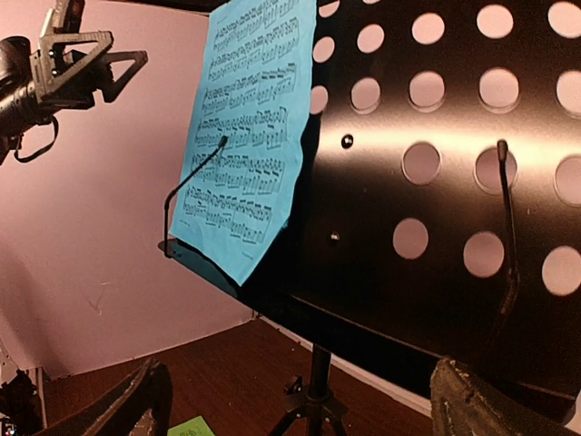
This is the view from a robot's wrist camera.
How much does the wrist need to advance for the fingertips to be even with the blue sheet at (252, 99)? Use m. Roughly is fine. 0.22 m
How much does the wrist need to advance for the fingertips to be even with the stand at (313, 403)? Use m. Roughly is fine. 0.12 m
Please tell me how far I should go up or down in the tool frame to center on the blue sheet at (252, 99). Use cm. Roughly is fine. up 8 cm
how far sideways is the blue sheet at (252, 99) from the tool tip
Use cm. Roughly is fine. left 4 cm
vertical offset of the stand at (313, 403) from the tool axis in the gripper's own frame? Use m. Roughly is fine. down 0.21 m
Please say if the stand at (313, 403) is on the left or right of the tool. right
